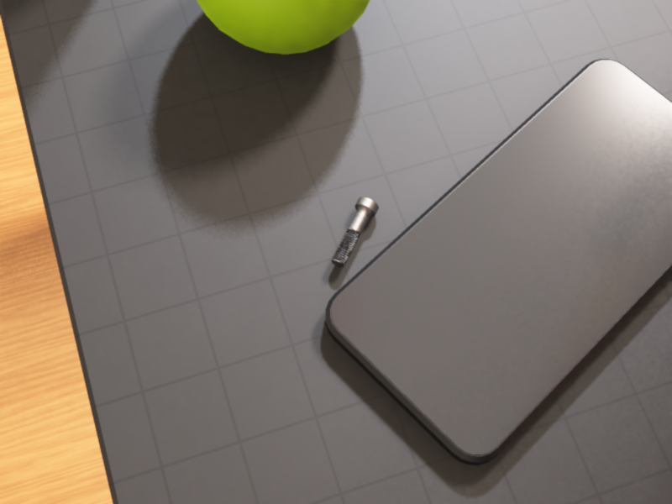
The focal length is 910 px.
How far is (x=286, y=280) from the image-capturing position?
30.8 cm

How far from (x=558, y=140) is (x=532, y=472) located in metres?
0.116

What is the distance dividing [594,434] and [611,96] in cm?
12.2

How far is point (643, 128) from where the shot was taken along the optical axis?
32.4 centimetres

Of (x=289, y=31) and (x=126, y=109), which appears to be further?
(x=126, y=109)

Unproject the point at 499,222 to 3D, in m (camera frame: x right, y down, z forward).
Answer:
(0.055, -0.010, 0.309)

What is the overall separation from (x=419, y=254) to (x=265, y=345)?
5.9cm

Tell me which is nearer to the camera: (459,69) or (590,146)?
(590,146)

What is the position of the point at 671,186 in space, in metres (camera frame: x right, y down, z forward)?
(0.116, -0.023, 0.315)

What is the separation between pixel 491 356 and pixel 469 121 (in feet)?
0.303

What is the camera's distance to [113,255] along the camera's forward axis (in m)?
0.311

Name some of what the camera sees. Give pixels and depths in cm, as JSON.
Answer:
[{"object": "bolt", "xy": [354, 229], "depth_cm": 30.9}]

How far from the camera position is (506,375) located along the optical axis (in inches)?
11.32

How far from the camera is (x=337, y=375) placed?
0.295 metres

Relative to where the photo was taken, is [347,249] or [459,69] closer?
[347,249]

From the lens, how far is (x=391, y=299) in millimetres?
297

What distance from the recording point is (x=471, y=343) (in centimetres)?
29.1

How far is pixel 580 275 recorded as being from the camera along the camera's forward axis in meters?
0.301
